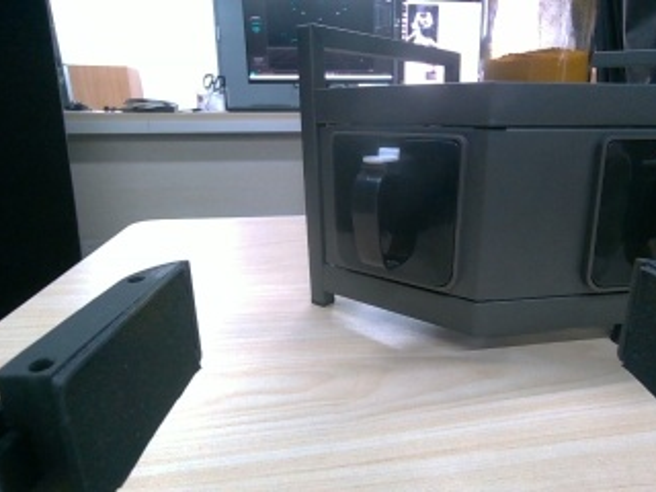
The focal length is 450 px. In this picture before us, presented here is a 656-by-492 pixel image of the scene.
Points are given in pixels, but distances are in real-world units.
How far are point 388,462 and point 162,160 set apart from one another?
1.526 meters

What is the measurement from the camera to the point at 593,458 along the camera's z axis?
162 mm

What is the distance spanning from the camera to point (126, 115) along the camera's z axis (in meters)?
1.465

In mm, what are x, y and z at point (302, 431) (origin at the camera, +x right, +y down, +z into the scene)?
(-10, 78, 188)

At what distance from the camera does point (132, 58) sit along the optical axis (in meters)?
3.477

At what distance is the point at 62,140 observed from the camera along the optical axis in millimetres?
1219

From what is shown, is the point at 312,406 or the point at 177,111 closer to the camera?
the point at 312,406

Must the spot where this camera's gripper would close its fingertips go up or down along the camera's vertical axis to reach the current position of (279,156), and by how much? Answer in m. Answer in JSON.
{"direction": "up", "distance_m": 0.318}

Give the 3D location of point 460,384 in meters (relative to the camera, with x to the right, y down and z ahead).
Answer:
(0.065, 0.068, 0.213)

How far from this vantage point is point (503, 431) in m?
0.179

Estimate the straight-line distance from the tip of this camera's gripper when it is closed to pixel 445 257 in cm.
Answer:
12.2

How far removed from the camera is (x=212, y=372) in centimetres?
23.5

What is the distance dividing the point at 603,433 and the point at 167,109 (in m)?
1.576

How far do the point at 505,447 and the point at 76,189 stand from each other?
1.649 m

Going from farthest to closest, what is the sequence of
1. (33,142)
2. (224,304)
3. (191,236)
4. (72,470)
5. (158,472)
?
1. (33,142)
2. (191,236)
3. (224,304)
4. (158,472)
5. (72,470)

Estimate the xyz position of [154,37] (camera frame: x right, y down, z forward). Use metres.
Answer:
(-1.284, -1.553, 3.407)

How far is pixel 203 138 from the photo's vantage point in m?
1.527

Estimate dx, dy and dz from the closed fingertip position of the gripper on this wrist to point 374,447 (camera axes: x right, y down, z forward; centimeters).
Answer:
(-0.1, 7.4, 6.5)

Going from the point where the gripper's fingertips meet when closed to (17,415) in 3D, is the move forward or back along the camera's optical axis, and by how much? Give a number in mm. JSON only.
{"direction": "back", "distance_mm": 49}

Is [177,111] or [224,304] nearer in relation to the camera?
[224,304]

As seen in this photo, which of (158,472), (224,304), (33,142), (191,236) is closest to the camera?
(158,472)

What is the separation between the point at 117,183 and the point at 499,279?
61.17 inches

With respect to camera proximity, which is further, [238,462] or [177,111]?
[177,111]

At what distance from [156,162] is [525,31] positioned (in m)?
1.461

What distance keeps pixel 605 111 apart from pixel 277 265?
27.8cm

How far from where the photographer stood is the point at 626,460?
16.0 cm

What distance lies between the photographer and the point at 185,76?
3468 millimetres
